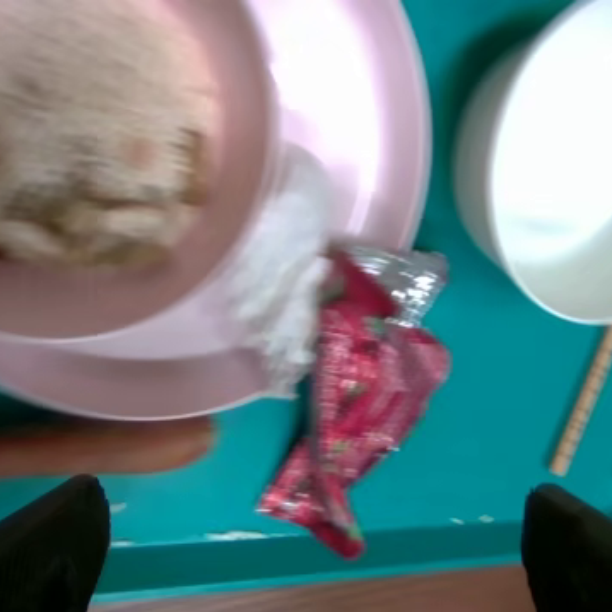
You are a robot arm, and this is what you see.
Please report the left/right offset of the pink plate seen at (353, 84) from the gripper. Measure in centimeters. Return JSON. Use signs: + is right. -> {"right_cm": 1.3}
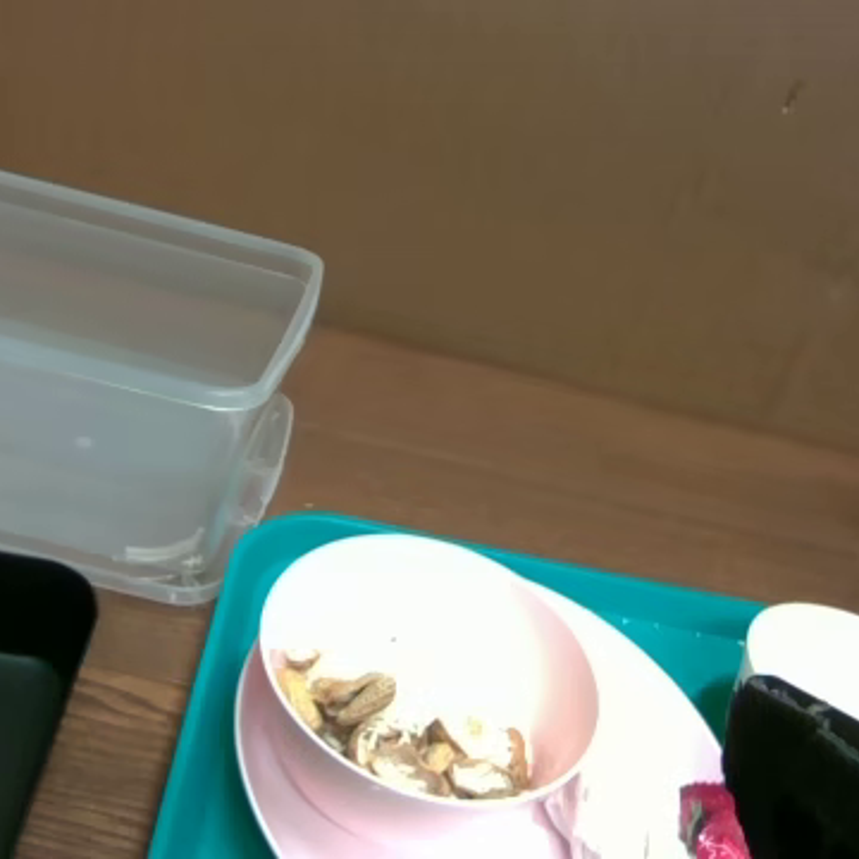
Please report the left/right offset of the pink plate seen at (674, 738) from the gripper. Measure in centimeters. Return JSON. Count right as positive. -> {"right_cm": 12.5}
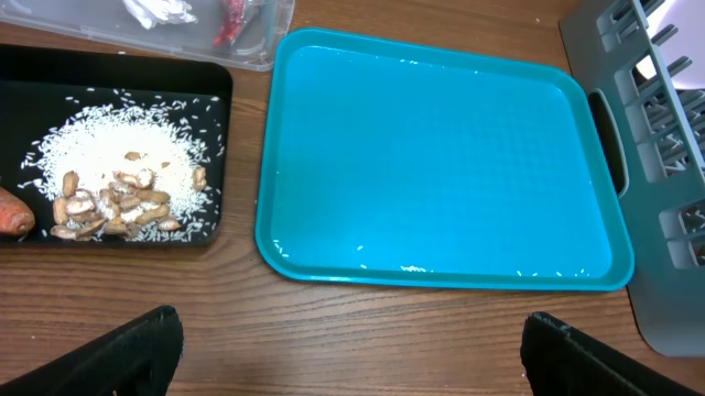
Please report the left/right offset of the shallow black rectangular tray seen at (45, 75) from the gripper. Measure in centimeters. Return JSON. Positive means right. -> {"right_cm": -30.3}
